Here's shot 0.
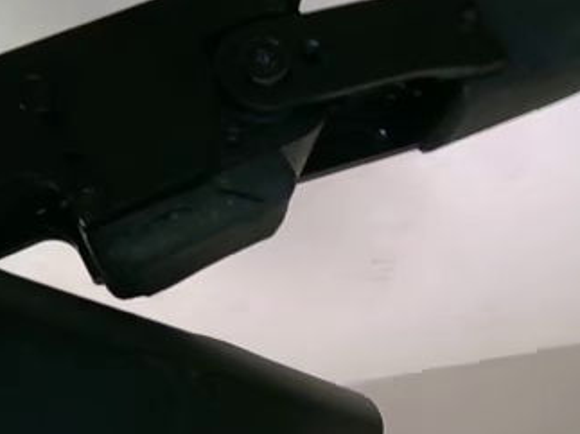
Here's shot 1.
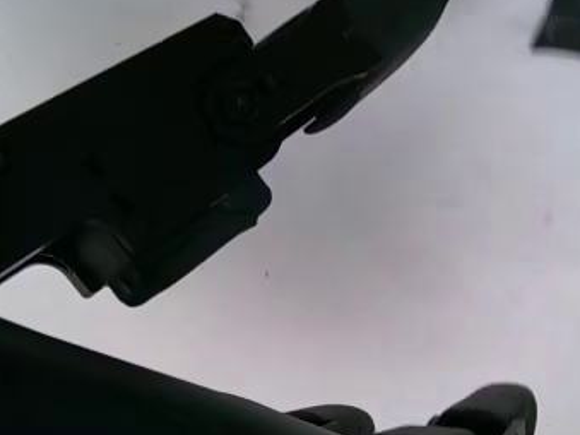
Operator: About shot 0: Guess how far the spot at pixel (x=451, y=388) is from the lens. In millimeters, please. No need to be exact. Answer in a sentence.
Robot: The depth at the spot at pixel (x=451, y=388) is 686 millimeters.
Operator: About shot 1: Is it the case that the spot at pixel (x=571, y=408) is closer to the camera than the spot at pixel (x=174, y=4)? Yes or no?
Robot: no
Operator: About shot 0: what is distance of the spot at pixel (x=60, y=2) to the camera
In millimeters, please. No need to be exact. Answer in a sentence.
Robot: From where the picture was taken, the spot at pixel (x=60, y=2) is about 264 millimeters away.
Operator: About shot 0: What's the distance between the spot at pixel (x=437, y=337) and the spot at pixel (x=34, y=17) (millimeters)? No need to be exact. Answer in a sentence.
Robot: The straight-line distance between the spot at pixel (x=437, y=337) and the spot at pixel (x=34, y=17) is 454 millimeters.
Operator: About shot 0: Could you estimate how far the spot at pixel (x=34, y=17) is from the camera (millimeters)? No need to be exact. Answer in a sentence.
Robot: The estimated depth of the spot at pixel (x=34, y=17) from the camera is 268 millimeters.
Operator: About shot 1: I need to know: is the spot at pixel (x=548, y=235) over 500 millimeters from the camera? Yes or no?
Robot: no
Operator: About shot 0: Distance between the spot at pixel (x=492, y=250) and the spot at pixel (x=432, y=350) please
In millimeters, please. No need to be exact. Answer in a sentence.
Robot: The spot at pixel (x=432, y=350) lies at a distance from the spot at pixel (x=492, y=250) of about 173 millimeters.
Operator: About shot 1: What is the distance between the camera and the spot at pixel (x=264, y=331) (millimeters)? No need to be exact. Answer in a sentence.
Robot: Along the camera's viewing axis, the spot at pixel (x=264, y=331) is 368 millimeters out.
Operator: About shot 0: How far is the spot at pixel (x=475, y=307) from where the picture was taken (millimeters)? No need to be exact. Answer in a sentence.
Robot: In camera coordinates, the spot at pixel (x=475, y=307) has a depth of 581 millimeters.
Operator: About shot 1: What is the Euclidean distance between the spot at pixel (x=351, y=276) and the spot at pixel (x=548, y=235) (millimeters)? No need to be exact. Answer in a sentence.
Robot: The segment joining the spot at pixel (x=351, y=276) and the spot at pixel (x=548, y=235) has a length of 98 millimeters.
